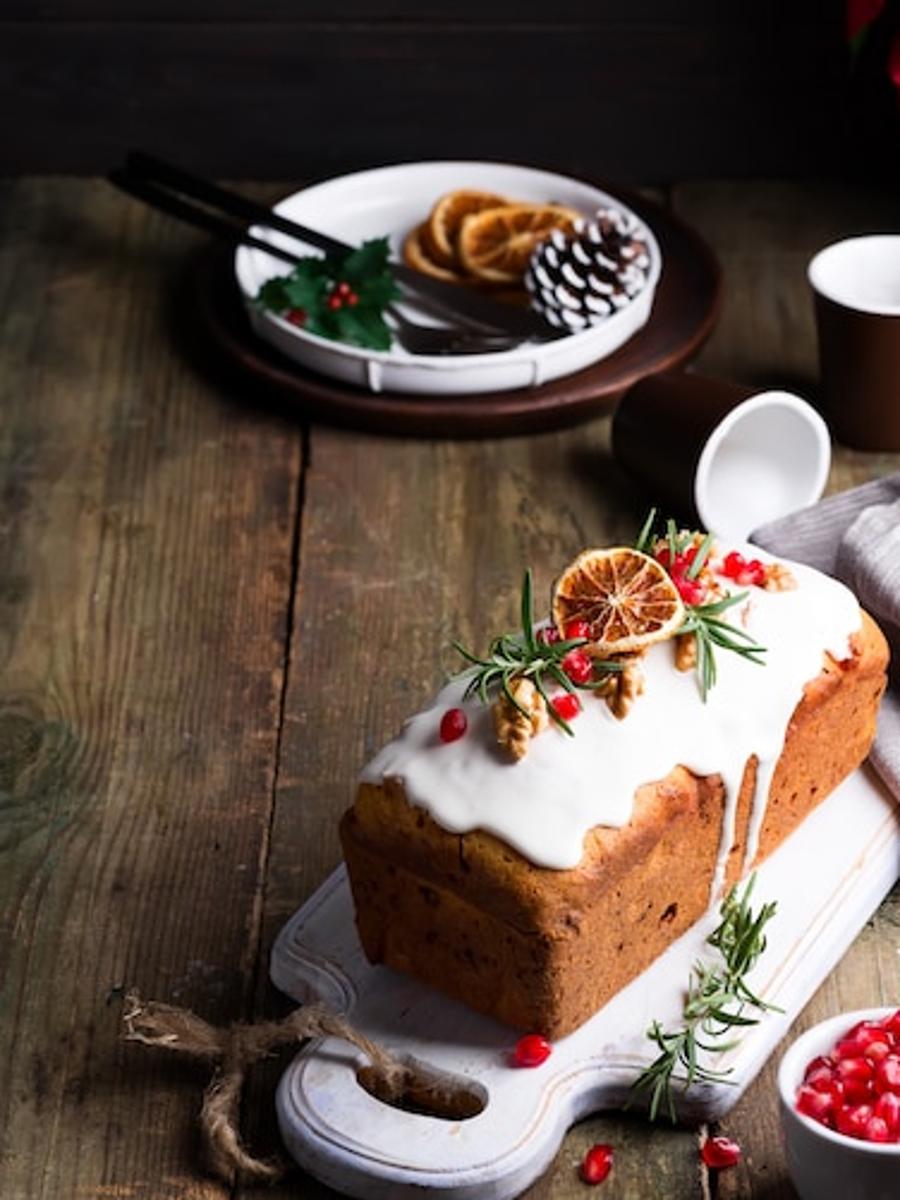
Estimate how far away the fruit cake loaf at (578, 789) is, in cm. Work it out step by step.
Edges: (393, 971), (798, 566)
Physical size ~ 23.2 cm
Apparent size = sqrt((798 - 393)**2 + (971 - 566)**2) = 573 px
Focal length ~ 3450 px
Distance = focal length * physical size / apparent size = 3450 * 23.2 / 573 = 139.7 cm
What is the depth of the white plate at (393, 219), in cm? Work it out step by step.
Edges: (234, 268), (662, 268)
Physical size ~ 22.8 cm
Apparent size = 662 - 234 = 428 px
Distance = focal length * physical size / apparent size = 3450 * 22.8 / 428 = 183.8 cm
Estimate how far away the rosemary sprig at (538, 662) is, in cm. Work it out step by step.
Edges: (523, 578), (620, 672)
Physical size ~ 5.5 cm
Apparent size = sqrt((620 - 523)**2 + (672 - 578)**2) = 135 px
Distance = focal length * physical size / apparent size = 3450 * 5.5 / 135 = 140.6 cm
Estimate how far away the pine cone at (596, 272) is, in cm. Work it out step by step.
Edges: (529, 297), (650, 246)
Physical size ~ 6.8 cm
Apparent size = sqrt((650 - 529)**2 + (297 - 246)**2) = 131 px
Distance = focal length * physical size / apparent size = 3450 * 6.8 / 131 = 179.1 cm
